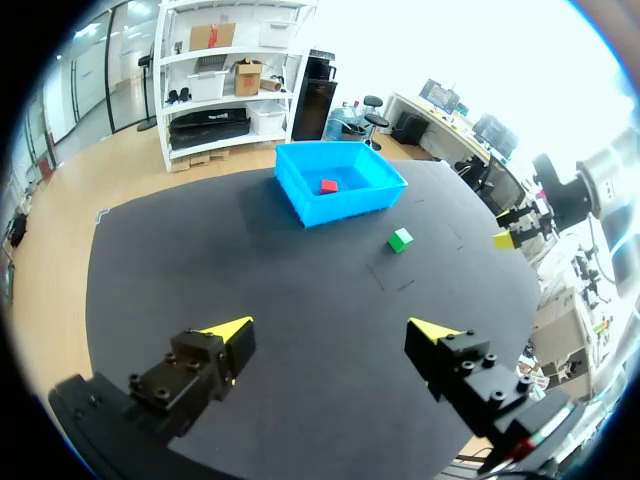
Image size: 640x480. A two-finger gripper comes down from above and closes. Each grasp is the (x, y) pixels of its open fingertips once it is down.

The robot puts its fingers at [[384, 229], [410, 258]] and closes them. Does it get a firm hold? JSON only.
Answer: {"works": true}

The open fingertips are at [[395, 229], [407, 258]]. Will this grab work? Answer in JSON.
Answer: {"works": true}

